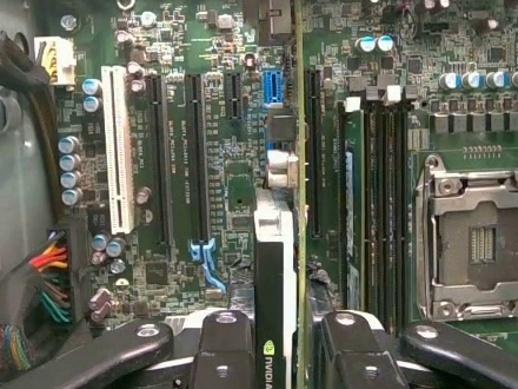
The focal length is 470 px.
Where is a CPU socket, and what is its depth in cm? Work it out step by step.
Pixel: (482, 222)
Edge pixels: (480, 317), (482, 170)
Size in pixels = √((482 - 480)² + (317 - 170)²) = 147 px
Actual size ≈ 8.3 cm
Depth = focal length · actual size / size in pixels = 470 · 8.3 / 147 = 26.5 cm
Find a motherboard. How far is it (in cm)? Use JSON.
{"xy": [450, 101], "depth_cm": 25.2}
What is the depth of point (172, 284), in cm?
25.5
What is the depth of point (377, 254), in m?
0.255
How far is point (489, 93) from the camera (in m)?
0.253
